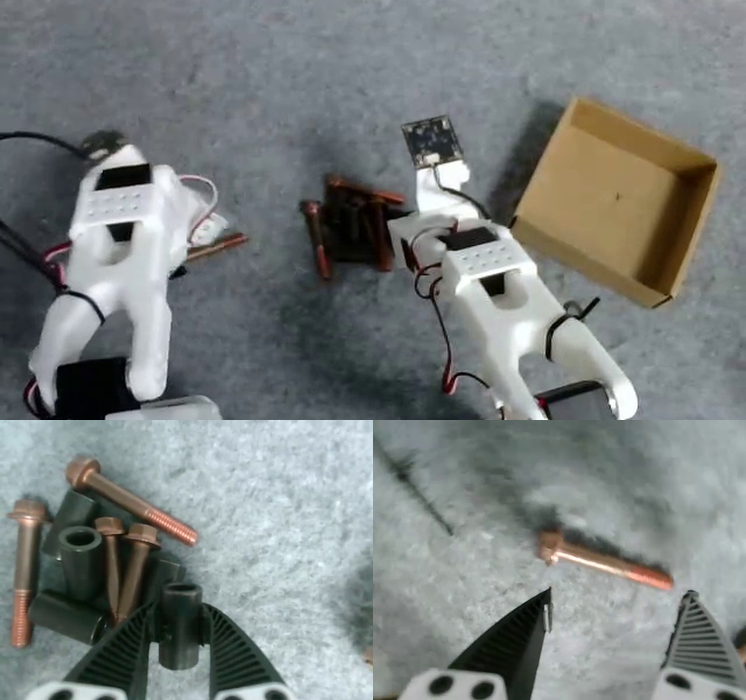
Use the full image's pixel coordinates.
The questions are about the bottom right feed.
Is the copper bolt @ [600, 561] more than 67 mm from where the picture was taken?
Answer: yes
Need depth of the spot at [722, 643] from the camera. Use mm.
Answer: 87 mm
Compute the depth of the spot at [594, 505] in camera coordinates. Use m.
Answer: 0.131 m
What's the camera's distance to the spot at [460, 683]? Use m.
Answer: 0.074 m
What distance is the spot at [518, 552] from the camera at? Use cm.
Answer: 14.0 cm
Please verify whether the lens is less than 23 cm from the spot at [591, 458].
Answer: yes
